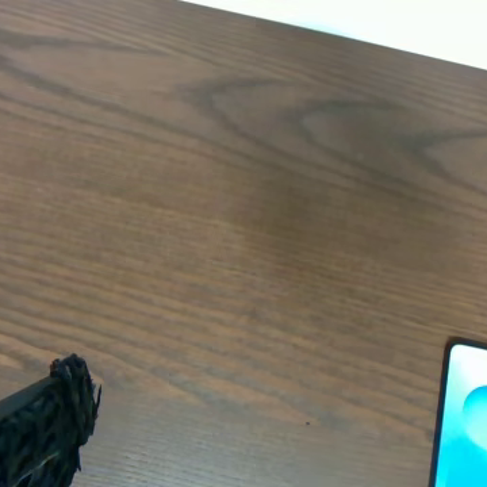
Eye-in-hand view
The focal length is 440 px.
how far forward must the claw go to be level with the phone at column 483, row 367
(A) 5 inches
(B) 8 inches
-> (B) 8 inches
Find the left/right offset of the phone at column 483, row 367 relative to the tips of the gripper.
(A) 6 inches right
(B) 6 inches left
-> (A) 6 inches right
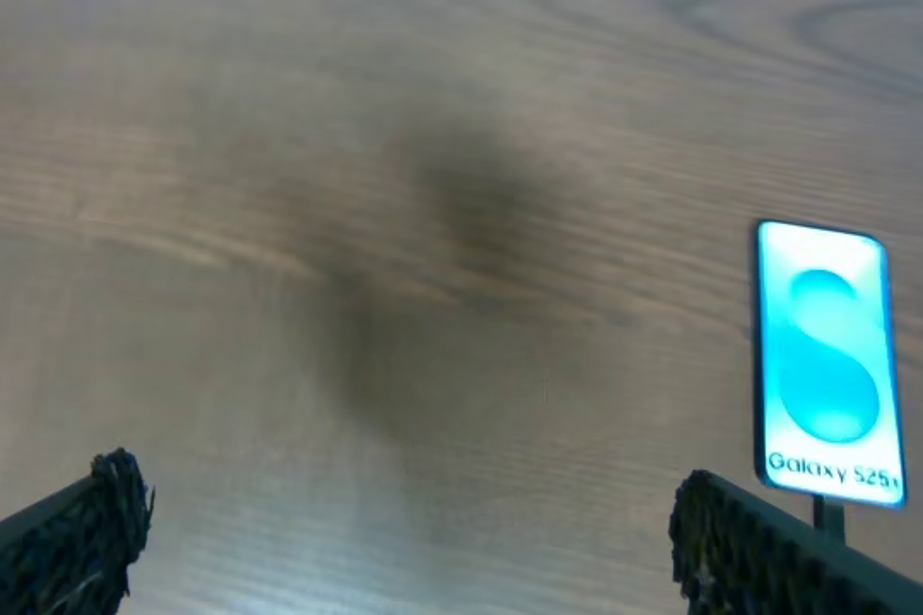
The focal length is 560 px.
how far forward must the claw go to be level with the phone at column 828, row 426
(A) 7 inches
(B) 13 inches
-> (A) 7 inches
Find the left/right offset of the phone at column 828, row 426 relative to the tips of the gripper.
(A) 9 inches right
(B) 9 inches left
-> (A) 9 inches right
